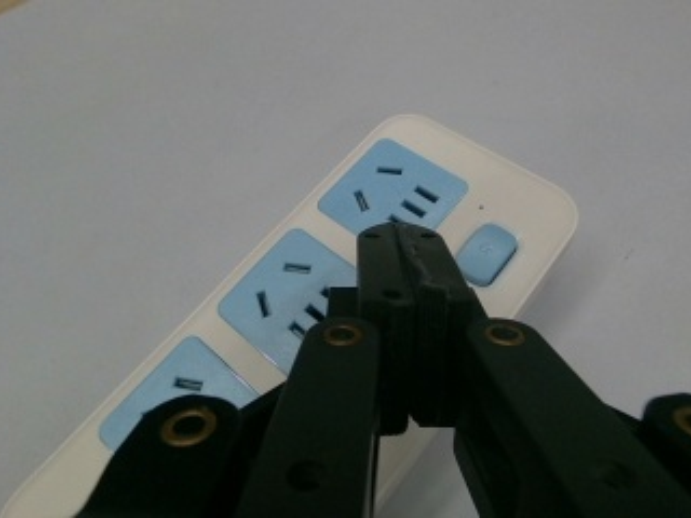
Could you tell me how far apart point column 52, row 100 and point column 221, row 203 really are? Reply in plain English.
Straight-line distance, point column 52, row 100 to point column 221, row 203: 11.4 centimetres.
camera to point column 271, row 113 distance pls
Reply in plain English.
The camera is separated from point column 271, row 113 by 20.3 centimetres.
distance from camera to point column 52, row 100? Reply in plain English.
Point column 52, row 100 is at a depth of 22.7 centimetres.
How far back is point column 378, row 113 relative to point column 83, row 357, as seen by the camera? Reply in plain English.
The depth of point column 378, row 113 exceeds that of point column 83, row 357 by 3.1 centimetres.
